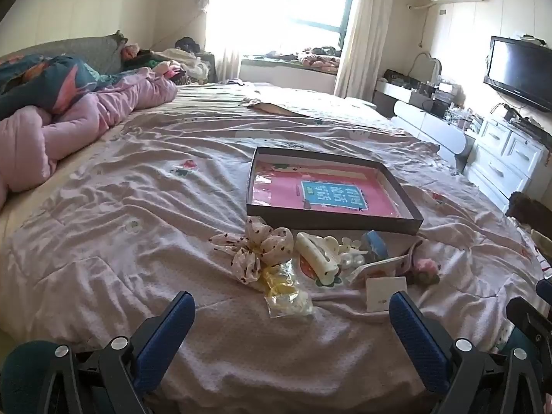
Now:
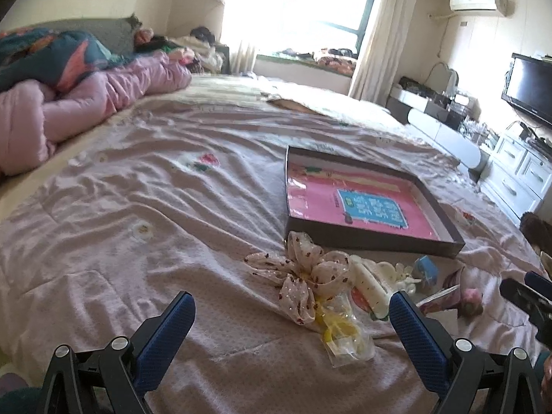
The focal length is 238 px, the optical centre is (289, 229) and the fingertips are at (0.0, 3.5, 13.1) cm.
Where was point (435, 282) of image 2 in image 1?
[386, 254]
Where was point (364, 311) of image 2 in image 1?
[311, 278]
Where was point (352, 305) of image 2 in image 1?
[299, 273]
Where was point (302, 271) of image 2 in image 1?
[254, 246]
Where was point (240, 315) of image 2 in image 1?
[204, 281]
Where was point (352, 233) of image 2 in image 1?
[308, 216]
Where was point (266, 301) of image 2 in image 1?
[223, 269]
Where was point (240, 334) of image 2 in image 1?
[202, 294]
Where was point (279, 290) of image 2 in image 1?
[232, 260]
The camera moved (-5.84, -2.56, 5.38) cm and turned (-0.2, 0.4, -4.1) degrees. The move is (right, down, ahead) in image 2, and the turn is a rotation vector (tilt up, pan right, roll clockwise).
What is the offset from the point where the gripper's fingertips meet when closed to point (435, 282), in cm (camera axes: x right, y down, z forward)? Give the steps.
Same point in image 1: (386, 254)
Lens distortion: too large to triangulate
Depth ≈ 25.7 cm
Right of the camera ≈ 18.5 cm
Down from the camera ≈ 6.8 cm
Offset = (right, down, depth) - fingertips = (18.5, 6.8, 25.7) - (0.0, 3.5, 13.1) = (18.5, 3.3, 12.6) cm
Between the fingers? no
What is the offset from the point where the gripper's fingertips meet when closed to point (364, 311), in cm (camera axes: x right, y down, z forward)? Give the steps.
Same point in image 1: (311, 278)
Lens distortion: too large to triangulate
Depth ≈ 23.1 cm
Right of the camera ≈ 7.9 cm
Down from the camera ≈ 8.6 cm
Offset = (right, down, depth) - fingertips = (7.9, 8.6, 23.1) - (0.0, 3.5, 13.1) = (7.9, 5.1, 10.0) cm
Between the fingers? no
